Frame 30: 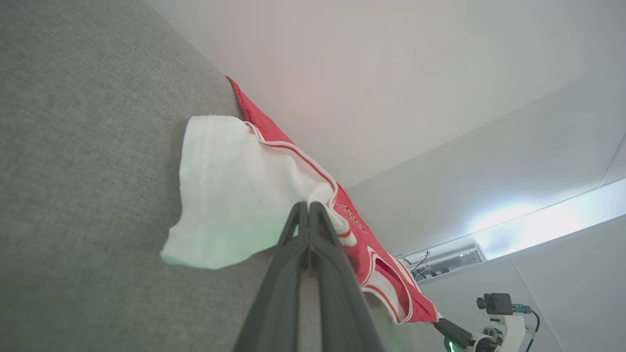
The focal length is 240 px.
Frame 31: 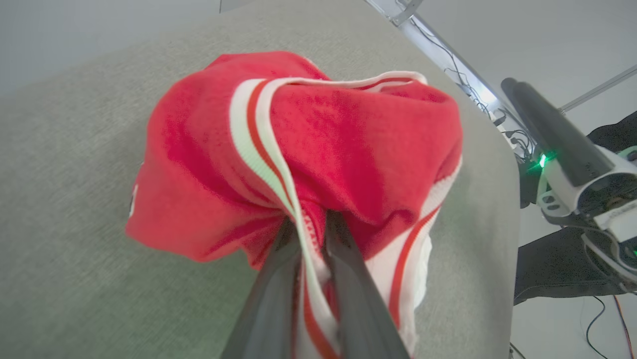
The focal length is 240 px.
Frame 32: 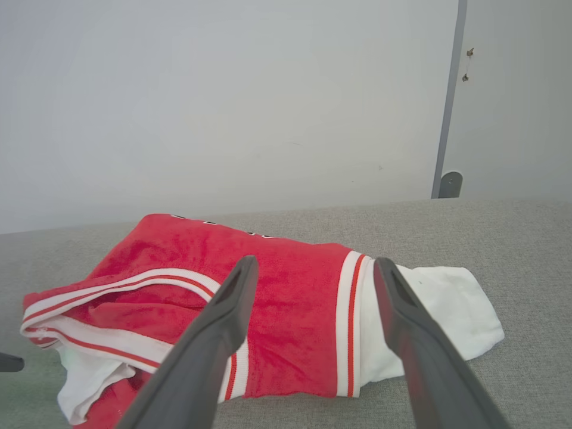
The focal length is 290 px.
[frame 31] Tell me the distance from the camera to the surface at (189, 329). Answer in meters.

I'd say 0.14 metres.

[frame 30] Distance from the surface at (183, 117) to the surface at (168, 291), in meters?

Estimated: 0.14 metres.

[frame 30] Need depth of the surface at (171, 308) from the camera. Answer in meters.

0.13 metres, roughly.

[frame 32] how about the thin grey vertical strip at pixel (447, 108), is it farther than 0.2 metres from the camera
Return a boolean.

true

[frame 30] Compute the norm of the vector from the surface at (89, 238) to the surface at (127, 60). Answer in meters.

My estimate is 0.14 metres.

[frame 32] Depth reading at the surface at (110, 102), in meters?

Somewhere near 0.52 metres.

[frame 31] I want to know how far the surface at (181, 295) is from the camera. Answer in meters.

Around 0.15 metres.

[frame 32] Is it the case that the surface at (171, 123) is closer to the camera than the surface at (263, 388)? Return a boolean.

false

